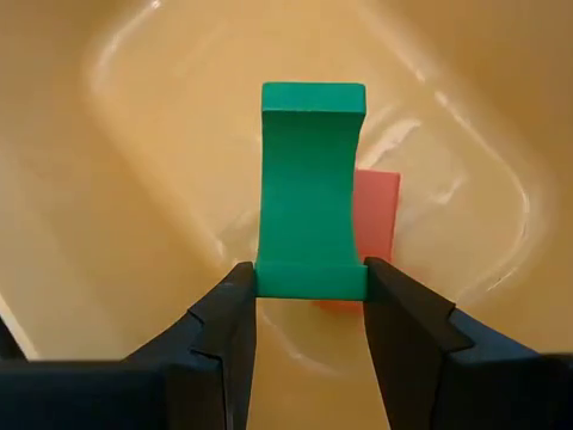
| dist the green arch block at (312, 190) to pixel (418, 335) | 5.6 cm. |
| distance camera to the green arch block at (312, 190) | 11.5 cm. |
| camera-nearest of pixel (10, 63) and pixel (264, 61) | Pixel (10, 63). |
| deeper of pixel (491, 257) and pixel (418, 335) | Pixel (491, 257). |
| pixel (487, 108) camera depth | 18.7 cm. |
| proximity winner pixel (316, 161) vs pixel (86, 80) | Pixel (316, 161). |
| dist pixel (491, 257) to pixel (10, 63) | 23.0 cm. |
